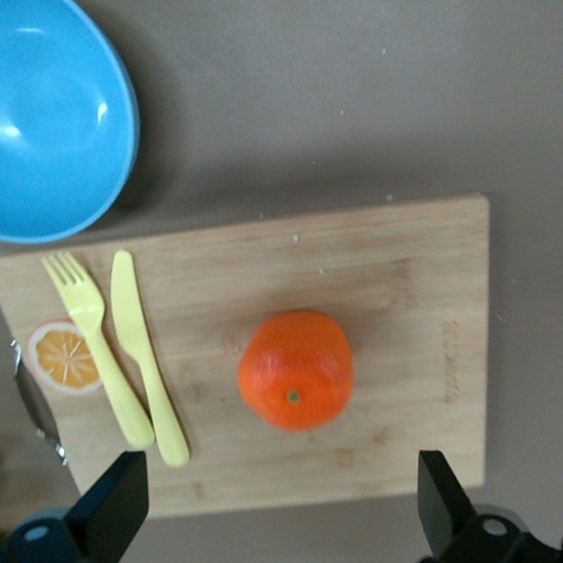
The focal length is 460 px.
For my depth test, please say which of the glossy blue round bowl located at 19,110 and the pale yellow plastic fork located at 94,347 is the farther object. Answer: Checking the glossy blue round bowl located at 19,110 against the pale yellow plastic fork located at 94,347, the farther from the camera turns out to be the pale yellow plastic fork.
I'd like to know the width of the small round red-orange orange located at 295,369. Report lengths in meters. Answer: Width-wise, the small round red-orange orange located at 295,369 comes in at 0.072 m.
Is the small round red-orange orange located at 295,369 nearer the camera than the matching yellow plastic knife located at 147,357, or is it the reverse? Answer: Looking at the small round red-orange orange located at 295,369 and the matching yellow plastic knife located at 147,357, what sits nearer the lens is the small round red-orange orange.
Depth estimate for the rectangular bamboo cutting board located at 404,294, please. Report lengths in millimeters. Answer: The rectangular bamboo cutting board located at 404,294 has a depth from the camera of 310 mm.
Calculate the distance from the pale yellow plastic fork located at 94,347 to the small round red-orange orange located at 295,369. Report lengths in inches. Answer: The straight-line distance between the pale yellow plastic fork located at 94,347 and the small round red-orange orange located at 295,369 is 5.9 in.
